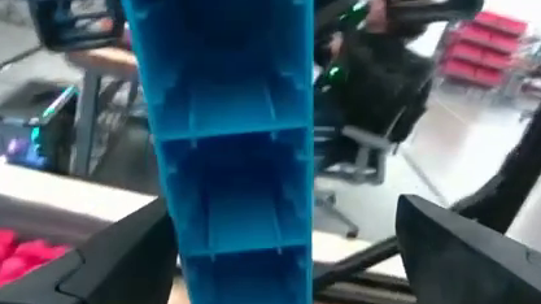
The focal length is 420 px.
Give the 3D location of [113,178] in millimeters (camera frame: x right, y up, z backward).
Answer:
(-732, -123, -1934)

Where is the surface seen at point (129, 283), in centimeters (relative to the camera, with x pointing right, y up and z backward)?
(-2.4, -2.2, -7.1)

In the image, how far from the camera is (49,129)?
1593mm

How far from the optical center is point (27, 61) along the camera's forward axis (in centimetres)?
342.8

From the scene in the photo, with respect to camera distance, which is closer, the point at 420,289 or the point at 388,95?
the point at 420,289

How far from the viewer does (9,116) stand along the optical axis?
1.504 m

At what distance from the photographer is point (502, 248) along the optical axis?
7.7 centimetres

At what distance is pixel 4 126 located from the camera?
150.0 cm

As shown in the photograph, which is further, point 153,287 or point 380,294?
point 380,294

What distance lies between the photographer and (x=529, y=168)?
564 mm

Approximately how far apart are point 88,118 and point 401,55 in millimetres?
1366

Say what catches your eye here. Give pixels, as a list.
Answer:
- block [227, 120]

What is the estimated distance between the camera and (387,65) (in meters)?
1.882

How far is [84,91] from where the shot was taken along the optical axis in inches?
60.15

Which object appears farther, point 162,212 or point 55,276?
point 162,212

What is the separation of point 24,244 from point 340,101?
159.5 centimetres

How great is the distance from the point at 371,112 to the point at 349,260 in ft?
4.617

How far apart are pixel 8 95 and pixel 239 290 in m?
1.874
